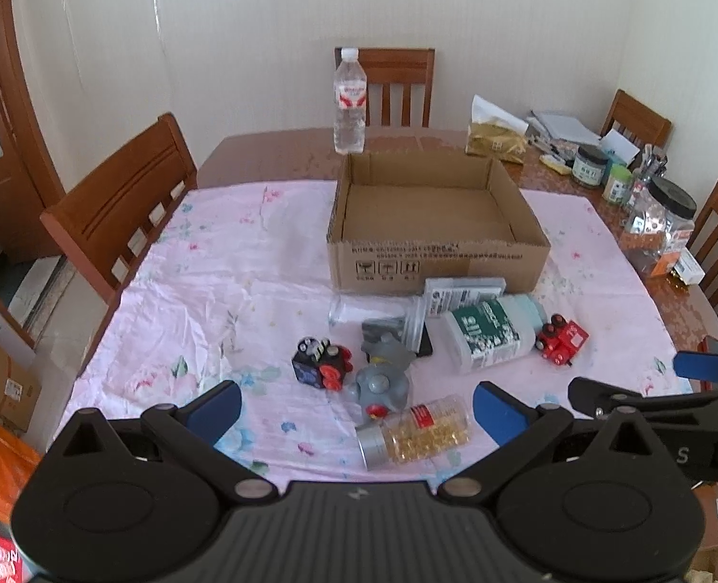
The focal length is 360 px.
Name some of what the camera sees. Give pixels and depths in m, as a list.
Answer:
- flat packet [462, 292]: 0.365 m
- green-labelled white bottle [486, 332]: 0.328 m
- gold bag [495, 139]: 0.663 m
- empty cardboard box [438, 261]: 0.380 m
- grey toy [383, 380]: 0.287 m
- grey lid [373, 450]: 0.256 m

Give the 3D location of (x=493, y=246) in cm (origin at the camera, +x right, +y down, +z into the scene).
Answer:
(14.5, -4.9, 36.3)

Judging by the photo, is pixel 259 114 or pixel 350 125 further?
pixel 259 114

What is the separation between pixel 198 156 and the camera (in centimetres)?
148.4

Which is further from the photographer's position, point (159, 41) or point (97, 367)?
point (159, 41)

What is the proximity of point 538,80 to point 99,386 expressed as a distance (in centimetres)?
176.8

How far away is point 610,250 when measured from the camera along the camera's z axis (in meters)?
0.48

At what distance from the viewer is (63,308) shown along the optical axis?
57.92 inches

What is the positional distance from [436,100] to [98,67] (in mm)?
1588

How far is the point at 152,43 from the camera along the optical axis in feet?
3.46

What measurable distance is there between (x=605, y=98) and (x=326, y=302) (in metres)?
1.76

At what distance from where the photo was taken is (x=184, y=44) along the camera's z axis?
42.92 inches

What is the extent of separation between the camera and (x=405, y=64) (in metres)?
1.18

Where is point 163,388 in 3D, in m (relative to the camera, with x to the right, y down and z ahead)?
(-0.209, 0.103, 0.330)

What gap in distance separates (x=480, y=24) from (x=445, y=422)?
1.51m

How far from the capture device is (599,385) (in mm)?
139

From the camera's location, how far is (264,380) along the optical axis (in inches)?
13.42
